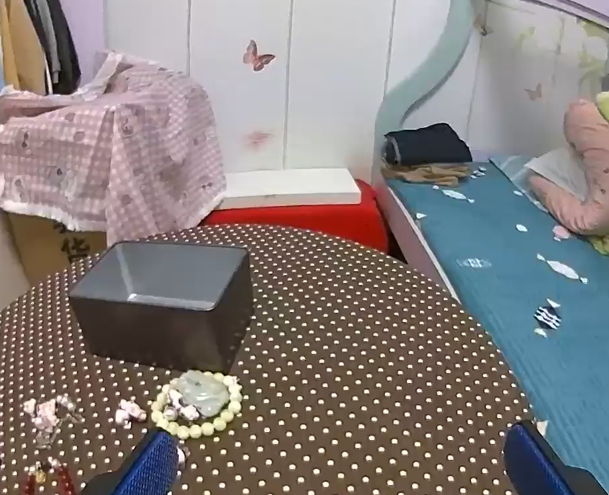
Where along the depth axis is the surface at (x=173, y=37), counting from the camera?
A. 0.5 m
B. 0.2 m
C. 1.5 m
D. 0.8 m
C
does the surface at (x=336, y=271) sit further than 0.3 m away from the lens
A. Yes
B. No
A
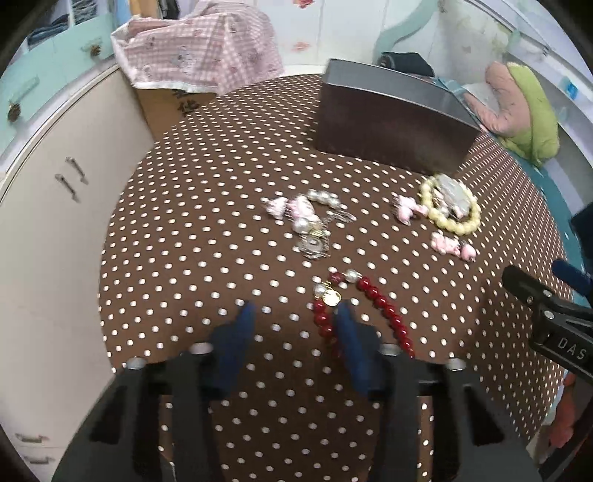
Where along the depth axis is the surface at (x=342, y=363), counting from the camera? No need to be exact.
0.1 m
does the surface at (x=347, y=192) sit further than 0.13 m away from the lens
A. No
B. Yes
B
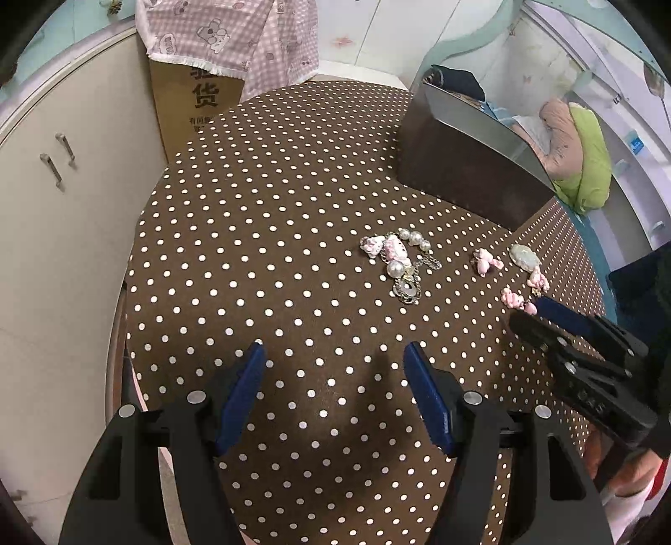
Where along the depth axis is the surface at (x=272, y=459), counting from the camera? No need to be exact.
0.1 m
does the surface at (x=307, y=379) sit further than 0.2 m away from the lens
A. Yes
B. No
B
